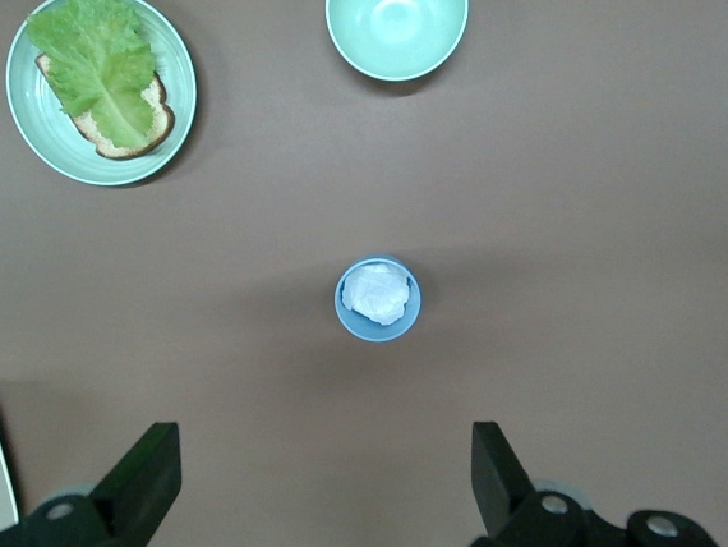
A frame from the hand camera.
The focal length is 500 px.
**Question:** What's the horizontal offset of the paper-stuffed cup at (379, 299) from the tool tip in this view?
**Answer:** 0.031 meters to the right

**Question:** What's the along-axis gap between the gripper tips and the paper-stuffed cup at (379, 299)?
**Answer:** 0.343 meters

